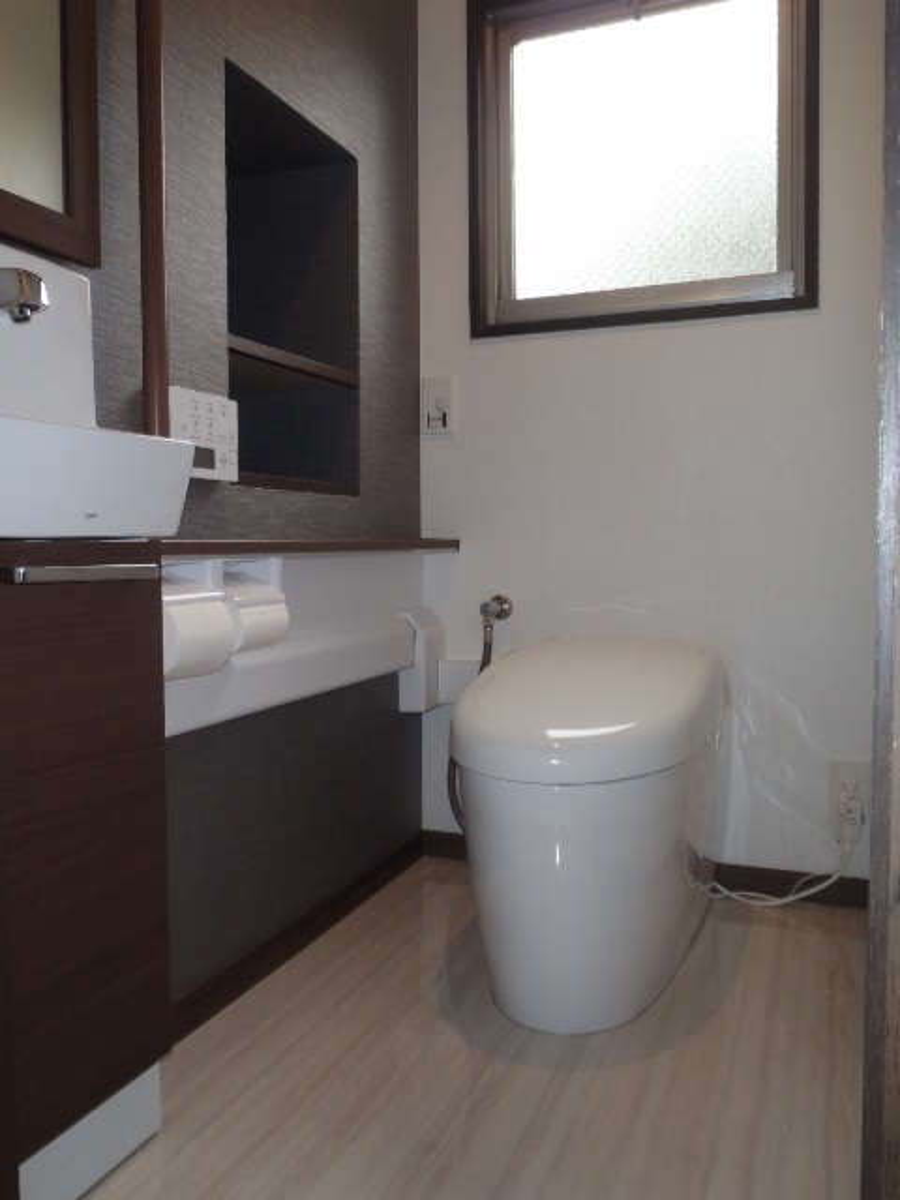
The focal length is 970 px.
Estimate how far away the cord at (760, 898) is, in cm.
183.0
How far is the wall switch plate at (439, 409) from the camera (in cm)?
202.9
